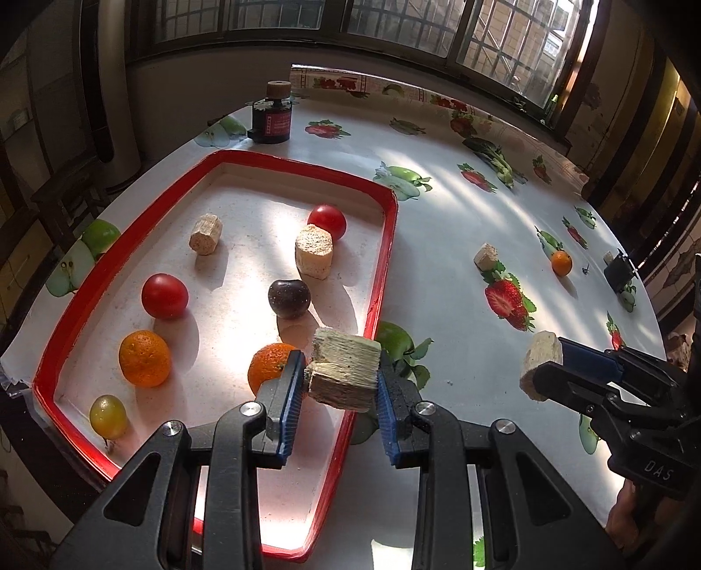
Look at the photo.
[INFO] the dark jar camera distance (inches): 12
[INFO] the dark plum span across (inches): 1
[INFO] depth of the dark plum (inches): 7
[INFO] camera-to-red tray distance (inches): 9
